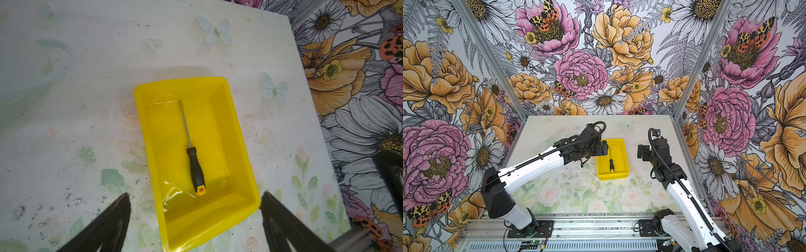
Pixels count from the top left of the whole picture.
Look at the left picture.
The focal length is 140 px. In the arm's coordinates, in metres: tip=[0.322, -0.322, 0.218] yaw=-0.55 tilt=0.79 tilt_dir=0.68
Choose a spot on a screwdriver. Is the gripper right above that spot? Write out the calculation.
Screwdriver: at (194, 165)
Where the gripper would land: (162, 177)
Error right in the picture ≈ 0.059 m
Error up in the picture ≈ 0.022 m
Picture right, in the arm's axes = (cos(yaw), sin(yaw)) = (cos(-0.55), sin(-0.55)) = (0.853, -0.523)
Picture up, in the arm's axes = (-sin(yaw), cos(yaw)) = (0.523, 0.853)
Move = error right · picture right + error up · picture up = 0.059 · (0.853, -0.523) + 0.022 · (0.523, 0.853) = (0.062, -0.012) m
Target = tip + move = (0.322, -0.322) + (0.062, -0.012) = (0.384, -0.334) m
Distance to move = √(0.062² + (-0.012)²) = 0.063 m
Lined up (within 0.02 m)? 0.063 ≥ 0.02, so no
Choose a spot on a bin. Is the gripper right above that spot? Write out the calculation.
Bin: at (237, 139)
Where the gripper would land: (162, 177)
Error right in the picture ≈ 0.136 m
Error up in the picture ≈ 0.068 m
Picture right, in the arm's axes = (cos(yaw), sin(yaw)) = (cos(-0.55), sin(-0.55)) = (0.853, -0.523)
Picture up, in the arm's axes = (-sin(yaw), cos(yaw)) = (0.523, 0.853)
Move = error right · picture right + error up · picture up = 0.136 · (0.853, -0.523) + 0.068 · (0.523, 0.853) = (0.152, -0.013) m
Target = tip + move = (0.322, -0.322) + (0.152, -0.013) = (0.474, -0.335) m
Distance to move = √(0.152² + (-0.013)²) = 0.153 m
Lined up (within 0.02 m)? 0.153 ≥ 0.02, so no
